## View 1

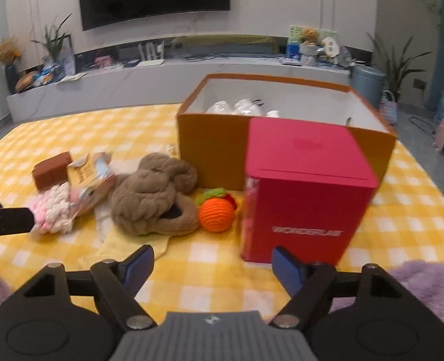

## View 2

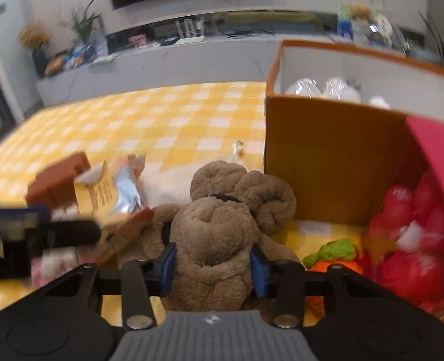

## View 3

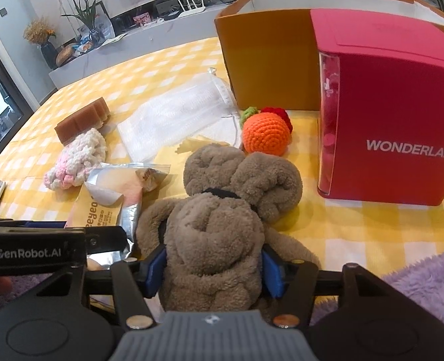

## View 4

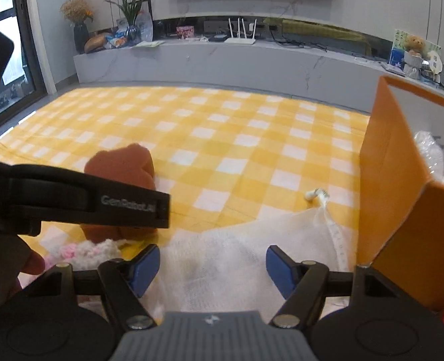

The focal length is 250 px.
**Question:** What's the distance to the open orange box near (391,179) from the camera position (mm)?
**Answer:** 146 millimetres

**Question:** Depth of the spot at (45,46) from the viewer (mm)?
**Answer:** 1679 millimetres

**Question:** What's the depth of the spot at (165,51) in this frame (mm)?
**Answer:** 1578 millimetres

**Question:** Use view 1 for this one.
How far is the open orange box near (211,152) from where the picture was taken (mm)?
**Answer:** 305 millimetres

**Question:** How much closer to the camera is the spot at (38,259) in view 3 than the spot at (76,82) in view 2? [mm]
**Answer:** 1639 millimetres

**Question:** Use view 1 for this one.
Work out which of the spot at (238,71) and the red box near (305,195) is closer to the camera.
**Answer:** the red box near (305,195)

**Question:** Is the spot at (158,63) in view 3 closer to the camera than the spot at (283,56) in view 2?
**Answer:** no

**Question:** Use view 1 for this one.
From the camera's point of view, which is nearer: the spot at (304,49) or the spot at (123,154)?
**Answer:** the spot at (123,154)

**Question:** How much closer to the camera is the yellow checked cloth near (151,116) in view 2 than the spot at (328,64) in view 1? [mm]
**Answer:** 1199 millimetres

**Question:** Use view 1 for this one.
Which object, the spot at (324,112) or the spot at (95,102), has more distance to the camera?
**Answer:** the spot at (95,102)

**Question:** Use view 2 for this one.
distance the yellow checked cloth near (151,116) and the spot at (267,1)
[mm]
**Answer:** 1504 millimetres

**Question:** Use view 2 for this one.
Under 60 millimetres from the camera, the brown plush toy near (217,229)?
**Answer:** no

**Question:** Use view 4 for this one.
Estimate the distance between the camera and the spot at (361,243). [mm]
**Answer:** 179 millimetres

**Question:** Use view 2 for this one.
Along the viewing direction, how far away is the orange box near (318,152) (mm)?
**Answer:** 154 millimetres

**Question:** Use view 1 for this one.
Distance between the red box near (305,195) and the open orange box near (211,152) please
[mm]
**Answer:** 152 millimetres

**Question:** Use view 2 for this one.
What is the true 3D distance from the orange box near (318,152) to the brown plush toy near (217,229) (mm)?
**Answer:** 87 millimetres

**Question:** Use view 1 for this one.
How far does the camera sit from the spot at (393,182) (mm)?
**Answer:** 338 millimetres

